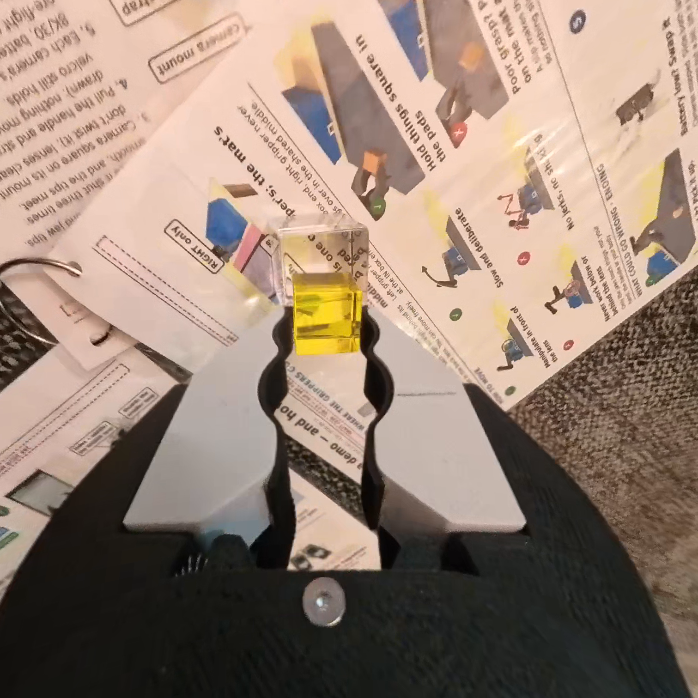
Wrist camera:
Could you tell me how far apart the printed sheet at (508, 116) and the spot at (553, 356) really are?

approx. 6.6 inches

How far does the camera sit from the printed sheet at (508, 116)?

approx. 7.4 inches

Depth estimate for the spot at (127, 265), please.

approx. 6.4 inches

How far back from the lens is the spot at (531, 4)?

approx. 6.6 inches

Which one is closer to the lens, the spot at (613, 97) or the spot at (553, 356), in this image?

the spot at (613, 97)

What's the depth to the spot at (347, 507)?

approx. 11.8 inches

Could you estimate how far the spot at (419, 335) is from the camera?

approx. 9.4 inches

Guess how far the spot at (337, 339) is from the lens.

approx. 5.4 inches

